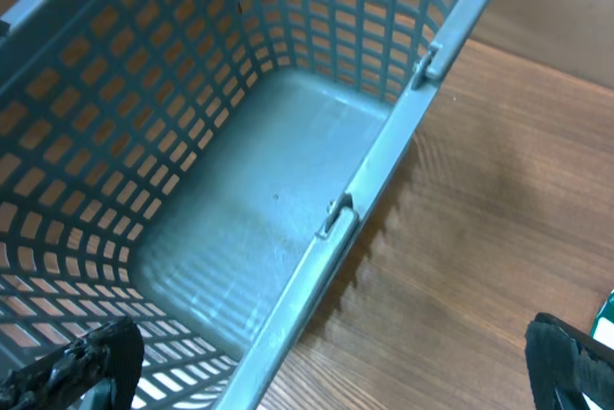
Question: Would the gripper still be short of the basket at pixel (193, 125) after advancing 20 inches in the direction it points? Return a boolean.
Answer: false

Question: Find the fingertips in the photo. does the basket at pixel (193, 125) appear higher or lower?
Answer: higher

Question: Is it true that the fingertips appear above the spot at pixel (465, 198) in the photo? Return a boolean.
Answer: false

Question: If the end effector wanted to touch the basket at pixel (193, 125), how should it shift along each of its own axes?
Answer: 17.4 centimetres to the left; 3.8 centimetres down; 37.6 centimetres forward

